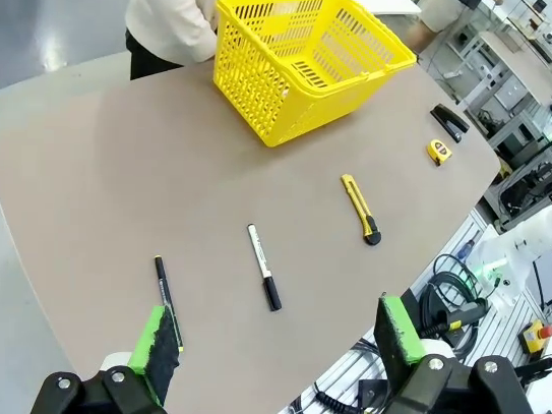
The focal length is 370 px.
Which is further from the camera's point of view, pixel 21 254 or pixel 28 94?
pixel 28 94

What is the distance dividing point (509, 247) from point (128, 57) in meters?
2.003

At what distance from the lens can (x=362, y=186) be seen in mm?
708

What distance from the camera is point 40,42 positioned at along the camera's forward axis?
5.475ft

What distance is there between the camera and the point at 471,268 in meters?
0.924

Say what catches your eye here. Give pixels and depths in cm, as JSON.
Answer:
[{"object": "slim black pen", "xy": [165, 295], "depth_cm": 46.5}, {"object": "small yellow tape measure", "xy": [439, 152], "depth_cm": 84.2}, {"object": "yellow-and-black utility knife", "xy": [359, 209], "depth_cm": 66.6}, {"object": "white-barrelled marker", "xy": [263, 265], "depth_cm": 54.2}, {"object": "yellow basket", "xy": [302, 59], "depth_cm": 82.6}, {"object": "black stapler", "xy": [449, 122], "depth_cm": 95.2}]

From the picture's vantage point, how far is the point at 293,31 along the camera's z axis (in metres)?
0.735

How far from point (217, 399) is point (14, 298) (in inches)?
43.55

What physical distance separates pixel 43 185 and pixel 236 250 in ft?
1.019

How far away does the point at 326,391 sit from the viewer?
2.066ft

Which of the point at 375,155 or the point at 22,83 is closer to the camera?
the point at 375,155

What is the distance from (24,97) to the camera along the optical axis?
1.470 metres

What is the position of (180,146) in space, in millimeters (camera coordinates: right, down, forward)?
(-159, -100, 594)

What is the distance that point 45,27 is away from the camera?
1731 millimetres

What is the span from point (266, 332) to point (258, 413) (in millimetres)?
117

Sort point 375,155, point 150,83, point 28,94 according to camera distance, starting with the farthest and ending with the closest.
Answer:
point 28,94 → point 375,155 → point 150,83

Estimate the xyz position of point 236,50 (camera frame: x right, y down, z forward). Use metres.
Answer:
(-0.064, -0.255, 0.561)

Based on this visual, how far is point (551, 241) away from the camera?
0.750m
